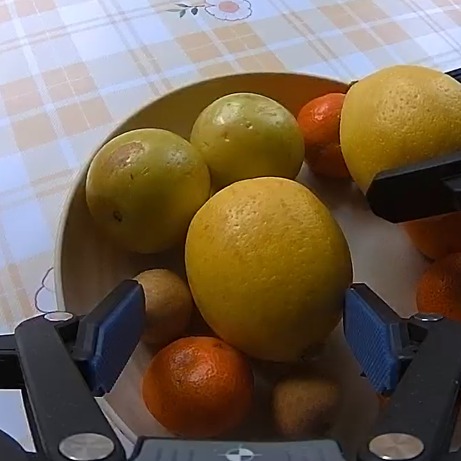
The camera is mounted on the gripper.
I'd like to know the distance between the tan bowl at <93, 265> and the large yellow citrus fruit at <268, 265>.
7.1 cm
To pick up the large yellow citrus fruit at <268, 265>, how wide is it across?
5.1 cm
